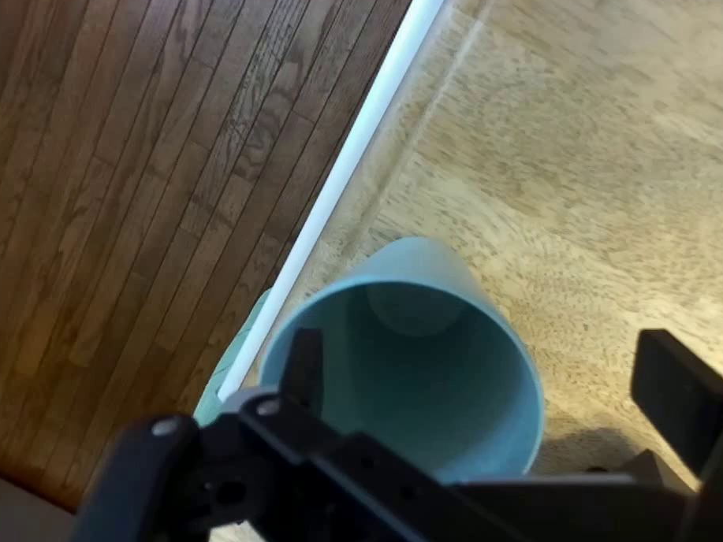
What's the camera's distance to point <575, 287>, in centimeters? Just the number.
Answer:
28.3
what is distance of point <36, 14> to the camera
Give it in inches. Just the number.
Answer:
46.3
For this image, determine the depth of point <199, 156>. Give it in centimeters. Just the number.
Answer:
120.6
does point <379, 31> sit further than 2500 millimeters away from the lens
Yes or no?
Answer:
No
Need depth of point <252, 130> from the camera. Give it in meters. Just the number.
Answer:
1.174
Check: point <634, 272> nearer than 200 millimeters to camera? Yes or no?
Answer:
No
